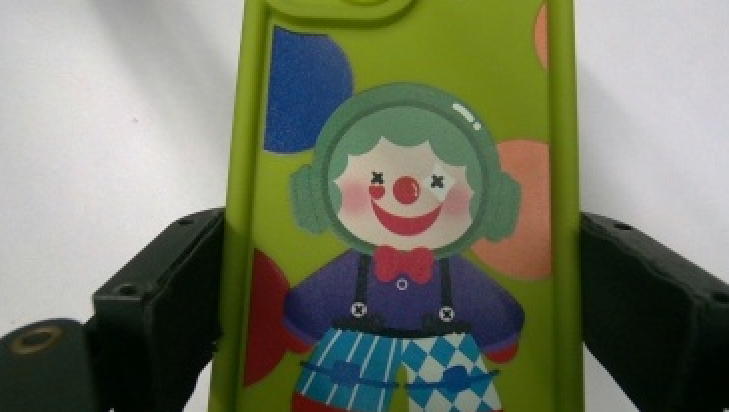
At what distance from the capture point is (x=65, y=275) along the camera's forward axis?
15.7cm

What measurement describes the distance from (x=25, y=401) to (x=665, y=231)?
18.0 centimetres

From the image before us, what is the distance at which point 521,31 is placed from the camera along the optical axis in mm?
88

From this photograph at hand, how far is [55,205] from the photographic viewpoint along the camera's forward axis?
0.163 metres

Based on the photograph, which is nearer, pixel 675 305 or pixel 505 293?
pixel 675 305

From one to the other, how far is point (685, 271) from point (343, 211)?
0.055 meters

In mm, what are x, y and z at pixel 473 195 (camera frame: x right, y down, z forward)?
(21, -2, 84)

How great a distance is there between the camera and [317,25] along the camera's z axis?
8.8 centimetres

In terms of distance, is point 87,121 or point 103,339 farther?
point 87,121

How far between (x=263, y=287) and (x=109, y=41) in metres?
0.154

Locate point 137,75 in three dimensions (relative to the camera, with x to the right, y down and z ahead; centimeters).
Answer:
(-9.3, -5.4, 17.3)

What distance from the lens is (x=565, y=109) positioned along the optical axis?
0.085m

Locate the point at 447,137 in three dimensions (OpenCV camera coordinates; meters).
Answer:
(0.016, -0.014, 0.085)

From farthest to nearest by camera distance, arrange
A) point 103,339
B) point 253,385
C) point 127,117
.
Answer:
point 127,117, point 253,385, point 103,339

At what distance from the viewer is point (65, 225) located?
0.528 feet

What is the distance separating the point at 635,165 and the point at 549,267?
10.4 cm

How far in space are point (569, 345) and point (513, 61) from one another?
55 mm

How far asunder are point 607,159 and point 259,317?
14.0cm

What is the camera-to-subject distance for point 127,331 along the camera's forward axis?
59 millimetres

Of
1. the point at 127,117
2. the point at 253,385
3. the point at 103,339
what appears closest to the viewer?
the point at 103,339

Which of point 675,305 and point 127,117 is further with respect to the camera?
point 127,117

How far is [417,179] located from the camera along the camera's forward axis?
0.084 m

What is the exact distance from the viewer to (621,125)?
0.164 metres
